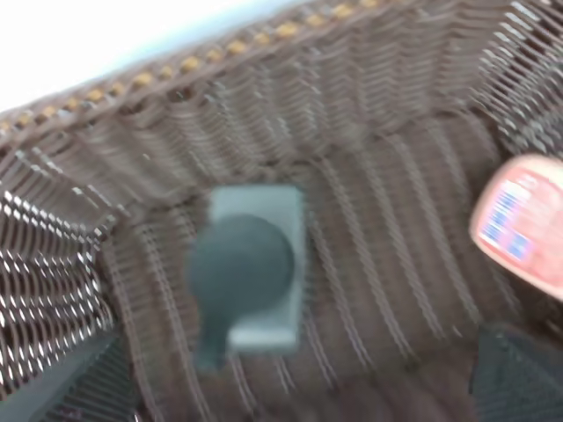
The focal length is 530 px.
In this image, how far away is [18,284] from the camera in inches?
9.69

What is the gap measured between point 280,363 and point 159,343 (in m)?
0.068

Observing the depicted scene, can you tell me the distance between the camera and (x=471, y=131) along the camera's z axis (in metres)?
0.304

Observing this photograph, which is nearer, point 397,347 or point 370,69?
point 370,69

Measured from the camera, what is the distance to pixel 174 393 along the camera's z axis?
11.53 inches

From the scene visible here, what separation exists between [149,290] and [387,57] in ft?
0.592

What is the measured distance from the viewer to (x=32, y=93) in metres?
0.309

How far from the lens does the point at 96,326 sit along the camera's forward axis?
0.955 ft

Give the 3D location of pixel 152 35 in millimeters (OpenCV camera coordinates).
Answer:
(-71, -95, 300)

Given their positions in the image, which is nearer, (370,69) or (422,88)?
(370,69)

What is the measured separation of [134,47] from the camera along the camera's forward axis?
30.2cm

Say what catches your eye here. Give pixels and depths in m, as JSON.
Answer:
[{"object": "pink white-capped bottle", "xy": [521, 231], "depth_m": 0.251}]

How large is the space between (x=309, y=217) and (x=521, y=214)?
109mm

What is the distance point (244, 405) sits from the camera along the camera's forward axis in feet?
0.950

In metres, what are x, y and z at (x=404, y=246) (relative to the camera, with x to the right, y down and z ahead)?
(0.069, 0.022, 0.296)

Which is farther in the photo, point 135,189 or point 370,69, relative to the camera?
point 135,189

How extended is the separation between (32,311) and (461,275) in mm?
216

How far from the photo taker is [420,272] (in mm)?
294
